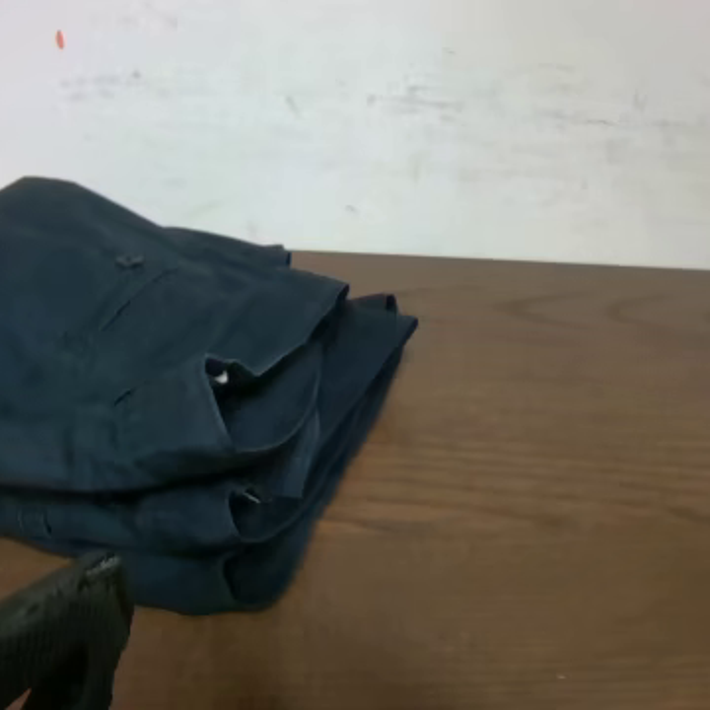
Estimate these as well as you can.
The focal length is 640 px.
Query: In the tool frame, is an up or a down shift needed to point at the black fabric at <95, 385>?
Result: down
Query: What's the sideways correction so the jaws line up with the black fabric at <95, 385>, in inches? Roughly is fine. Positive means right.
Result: -6
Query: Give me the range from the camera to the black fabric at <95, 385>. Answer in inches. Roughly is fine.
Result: 12
